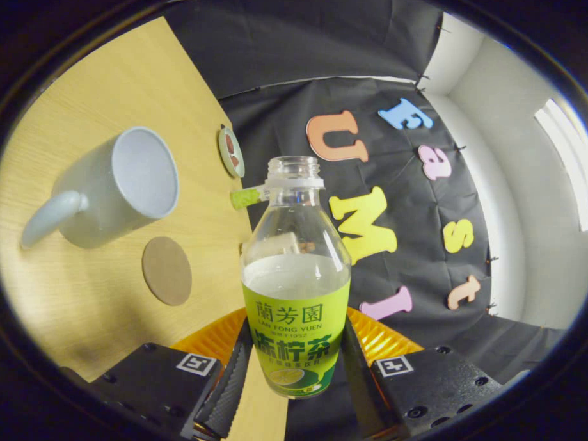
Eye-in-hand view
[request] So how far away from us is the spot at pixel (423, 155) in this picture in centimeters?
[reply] roughly 90.9 centimeters
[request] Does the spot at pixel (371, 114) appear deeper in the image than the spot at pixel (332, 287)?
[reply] yes
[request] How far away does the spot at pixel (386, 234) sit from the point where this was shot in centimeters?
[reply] roughly 84.6 centimeters
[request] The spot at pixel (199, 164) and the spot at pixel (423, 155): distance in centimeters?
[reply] roughly 107.2 centimeters
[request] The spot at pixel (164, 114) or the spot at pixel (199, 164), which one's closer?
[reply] the spot at pixel (164, 114)
